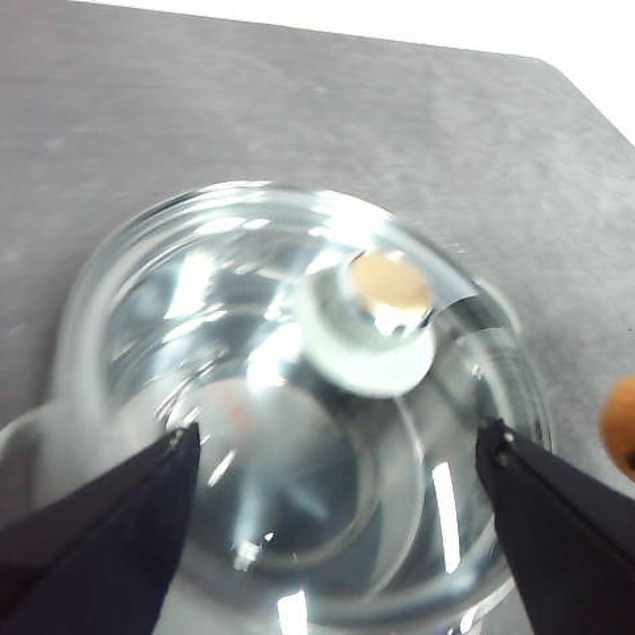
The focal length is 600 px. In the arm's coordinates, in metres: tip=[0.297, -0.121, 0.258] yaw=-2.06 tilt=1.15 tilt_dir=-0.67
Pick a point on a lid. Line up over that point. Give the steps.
Lid: at (335, 482)
Where the gripper would land: (226, 606)
Gap right in the picture ≈ 0.083 m
Gap up in the picture ≈ 0.121 m
Picture right, in the arm's axes = (cos(yaw), sin(yaw)) = (cos(-2.06), sin(-2.06)) = (-0.470, -0.883)
Picture up, in the arm's axes = (-sin(yaw), cos(yaw)) = (0.883, -0.470)
Move = gap right × picture right + gap up × picture up = 0.083 × (-0.470, -0.883) + 0.121 × (0.883, -0.470) = (0.068, -0.130) m
Goal = tip + move = (0.297, -0.121) + (0.068, -0.130) = (0.365, -0.251) m
Distance to move = √(0.068² + (-0.130)²) = 0.147 m
Lined up before moving (within 0.02 m)? 0.147 ≥ 0.02, so no
